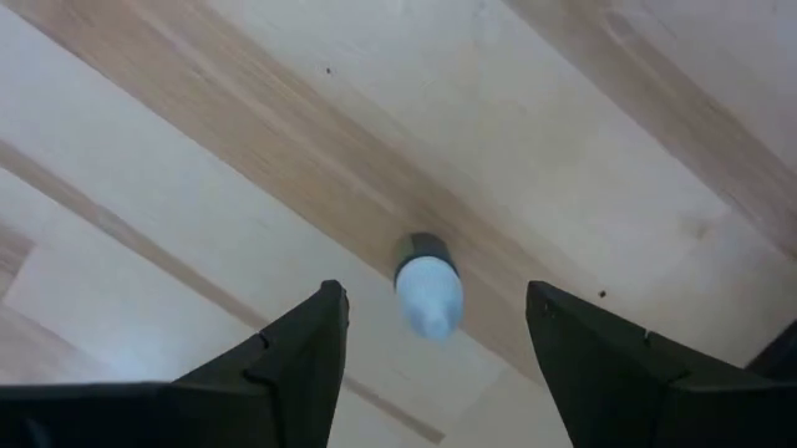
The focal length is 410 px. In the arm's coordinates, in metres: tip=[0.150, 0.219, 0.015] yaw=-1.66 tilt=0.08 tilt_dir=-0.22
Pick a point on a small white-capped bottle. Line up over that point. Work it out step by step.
Small white-capped bottle: at (427, 278)
Where the gripper would land: (439, 295)
Offset right in the picture ≈ -0.004 m
Offset up in the picture ≈ 0.007 m
Picture right, in the arm's axes = (cos(yaw), sin(yaw)) = (cos(-1.66), sin(-1.66)) = (-0.089, -0.996)
Picture up, in the arm's axes = (-sin(yaw), cos(yaw)) = (0.996, -0.089)
Move = offset right × picture right + offset up × picture up = -0.004 × (-0.089, -0.996) + 0.007 × (0.996, -0.089) = (0.007, 0.003) m
Target = tip + move = (0.150, 0.219) + (0.007, 0.003) = (0.157, 0.222) m
Distance to move = √(0.007² + 0.003²) = 0.008 m
Lined up to begin with (within 0.02 m)? 0.008 < 0.02, so yes
